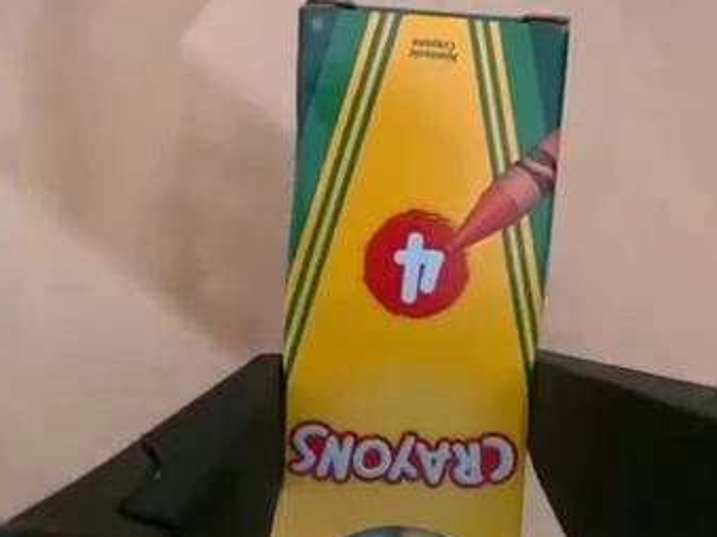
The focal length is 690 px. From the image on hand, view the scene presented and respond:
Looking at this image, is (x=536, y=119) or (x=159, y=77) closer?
(x=536, y=119)

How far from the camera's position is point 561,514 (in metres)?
0.091

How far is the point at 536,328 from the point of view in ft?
0.310

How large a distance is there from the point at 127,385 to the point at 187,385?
1.3 cm

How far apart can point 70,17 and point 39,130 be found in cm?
2.7

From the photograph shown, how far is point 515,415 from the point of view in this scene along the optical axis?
9.5cm

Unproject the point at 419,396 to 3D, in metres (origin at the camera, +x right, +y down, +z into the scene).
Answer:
(0.008, 0.018, 0.095)

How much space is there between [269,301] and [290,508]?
0.214 feet

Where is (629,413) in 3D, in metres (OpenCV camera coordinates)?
(0.029, 0.016, 0.075)

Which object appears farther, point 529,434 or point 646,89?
point 646,89

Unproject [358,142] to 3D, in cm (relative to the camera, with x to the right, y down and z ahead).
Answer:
(0.0, -1.7, 9.2)

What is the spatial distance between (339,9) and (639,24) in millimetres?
98

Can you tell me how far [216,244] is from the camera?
0.154 metres

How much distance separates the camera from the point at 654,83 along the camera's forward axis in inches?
6.21

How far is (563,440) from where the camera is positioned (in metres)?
0.088

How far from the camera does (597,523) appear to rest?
8.0 cm

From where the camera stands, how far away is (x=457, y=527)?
9.6cm

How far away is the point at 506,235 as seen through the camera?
0.308 ft

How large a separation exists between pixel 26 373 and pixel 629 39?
0.156 metres

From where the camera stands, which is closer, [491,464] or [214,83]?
[491,464]

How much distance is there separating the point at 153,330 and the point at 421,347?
8.0 centimetres
